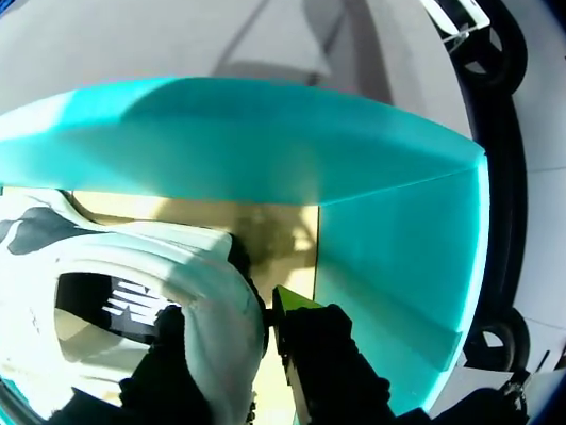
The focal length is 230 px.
* **the spot at pixel (x=333, y=127) camera depth:** 3.8cm
* **lens-to-spot at pixel (x=389, y=36) distance:** 21.1cm
* **more distant: the spot at pixel (x=331, y=276) or the spot at pixel (x=239, y=169):** the spot at pixel (x=331, y=276)
